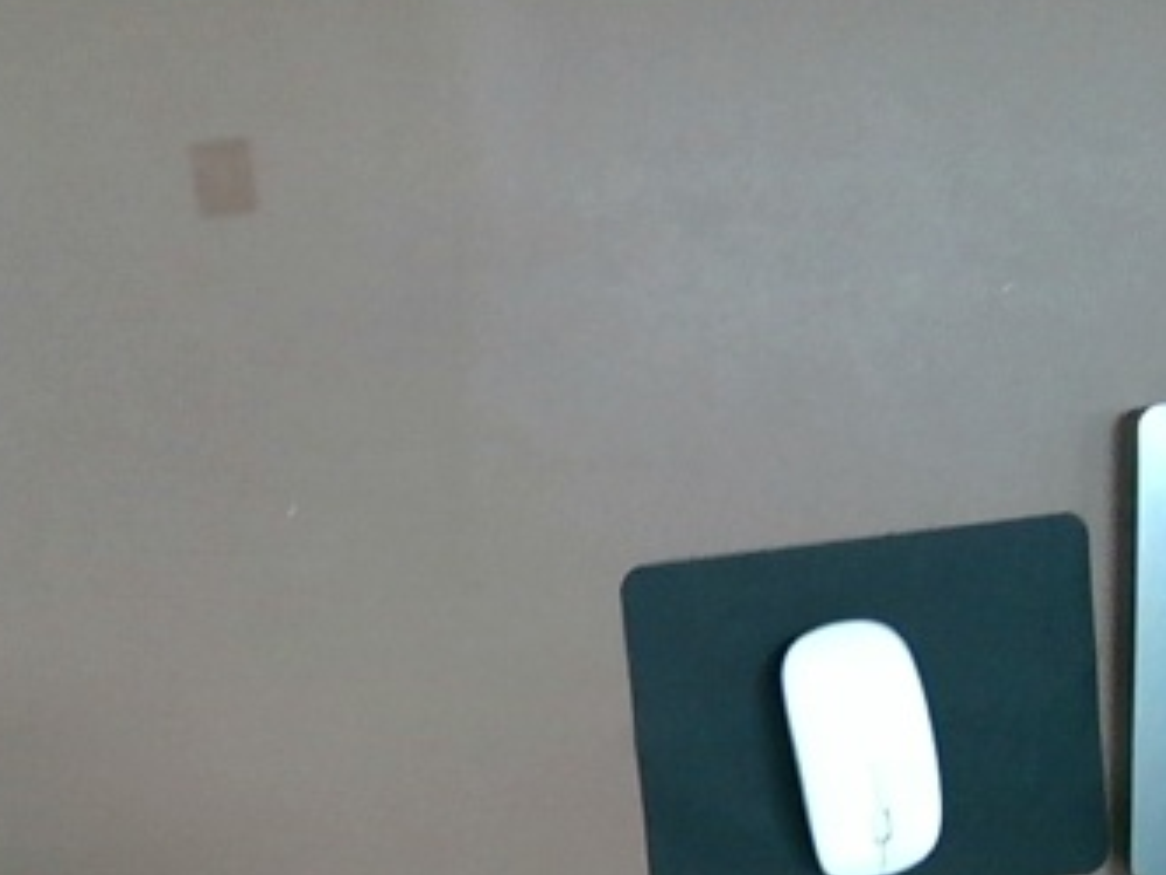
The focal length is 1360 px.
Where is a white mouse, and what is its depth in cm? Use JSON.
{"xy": [859, 715], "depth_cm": 56.8}
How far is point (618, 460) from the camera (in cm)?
56.7
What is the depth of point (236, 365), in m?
0.55
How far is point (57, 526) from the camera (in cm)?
55.2
